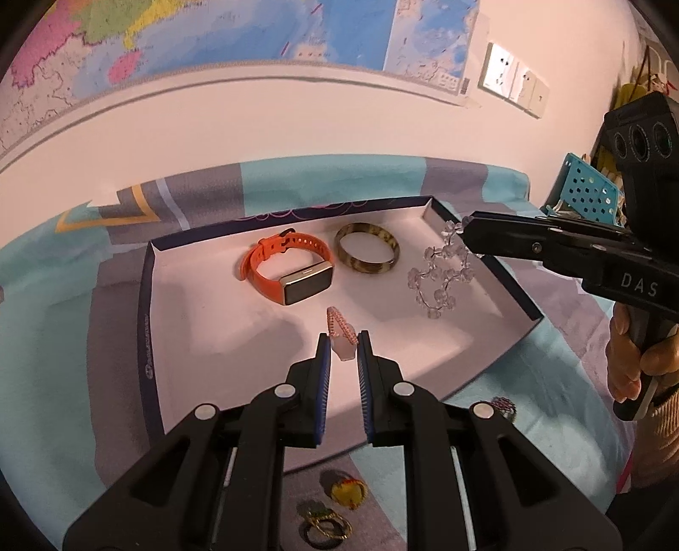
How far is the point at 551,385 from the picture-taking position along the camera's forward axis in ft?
0.552

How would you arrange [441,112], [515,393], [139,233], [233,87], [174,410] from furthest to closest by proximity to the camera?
1. [441,112]
2. [139,233]
3. [233,87]
4. [515,393]
5. [174,410]

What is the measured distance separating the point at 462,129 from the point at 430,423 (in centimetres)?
42.6

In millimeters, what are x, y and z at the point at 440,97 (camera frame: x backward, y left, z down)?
(-285, -138, -247)

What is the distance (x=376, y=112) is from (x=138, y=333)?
1.070ft

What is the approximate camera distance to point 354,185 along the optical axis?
0.312 metres

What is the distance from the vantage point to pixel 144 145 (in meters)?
0.183

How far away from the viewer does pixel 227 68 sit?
0.172 m

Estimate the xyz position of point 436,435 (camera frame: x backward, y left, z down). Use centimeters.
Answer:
(-5.7, -2.5, 4.4)

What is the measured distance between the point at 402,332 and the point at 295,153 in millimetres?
223

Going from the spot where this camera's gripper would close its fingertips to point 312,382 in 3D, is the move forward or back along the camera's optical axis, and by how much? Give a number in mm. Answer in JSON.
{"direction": "back", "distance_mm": 46}

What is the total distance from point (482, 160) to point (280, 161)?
37.7 centimetres

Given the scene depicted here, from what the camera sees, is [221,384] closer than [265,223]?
Yes

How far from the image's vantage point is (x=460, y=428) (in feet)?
0.206

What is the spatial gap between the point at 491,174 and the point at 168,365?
558 mm

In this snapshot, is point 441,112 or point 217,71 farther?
point 441,112

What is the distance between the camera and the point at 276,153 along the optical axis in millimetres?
264

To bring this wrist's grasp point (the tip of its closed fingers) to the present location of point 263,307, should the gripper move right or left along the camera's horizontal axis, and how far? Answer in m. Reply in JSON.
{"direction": "left", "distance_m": 0.057}

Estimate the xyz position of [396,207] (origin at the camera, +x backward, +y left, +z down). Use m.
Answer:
(-0.274, -0.059, -0.072)

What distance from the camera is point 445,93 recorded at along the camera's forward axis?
28.2 cm

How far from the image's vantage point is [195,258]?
0.654ft

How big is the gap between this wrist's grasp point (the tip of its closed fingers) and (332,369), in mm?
43

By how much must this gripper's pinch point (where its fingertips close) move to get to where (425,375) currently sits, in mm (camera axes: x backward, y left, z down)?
(-38, -60, 37)

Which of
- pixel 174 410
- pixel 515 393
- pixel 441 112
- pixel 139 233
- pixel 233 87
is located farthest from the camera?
pixel 441 112

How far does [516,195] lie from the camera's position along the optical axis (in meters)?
0.486

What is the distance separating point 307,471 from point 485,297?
0.715ft

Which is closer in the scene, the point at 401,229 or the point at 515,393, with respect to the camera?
the point at 515,393
